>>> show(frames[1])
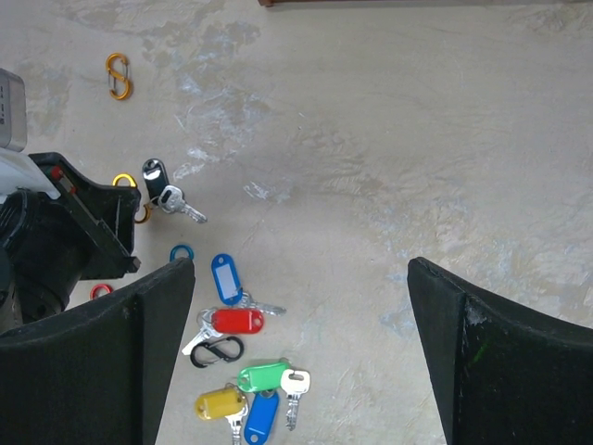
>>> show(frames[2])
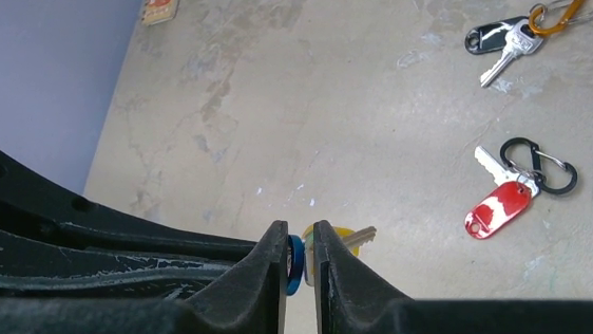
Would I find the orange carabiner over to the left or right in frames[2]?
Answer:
right
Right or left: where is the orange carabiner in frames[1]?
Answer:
left
